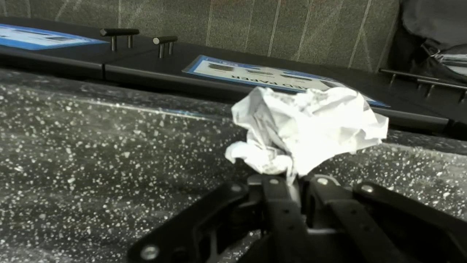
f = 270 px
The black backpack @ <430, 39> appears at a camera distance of thirty-two inches.
